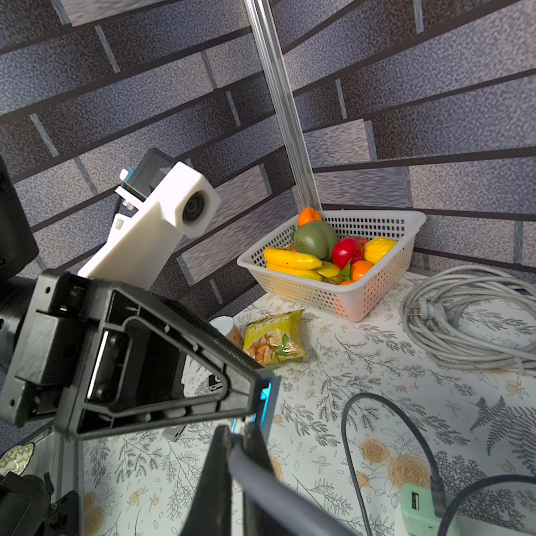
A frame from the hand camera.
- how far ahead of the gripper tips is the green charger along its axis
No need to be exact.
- 91 millimetres.
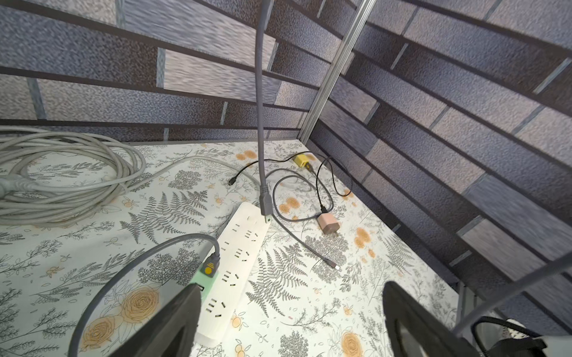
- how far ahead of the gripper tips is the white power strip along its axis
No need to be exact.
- 213 millimetres.
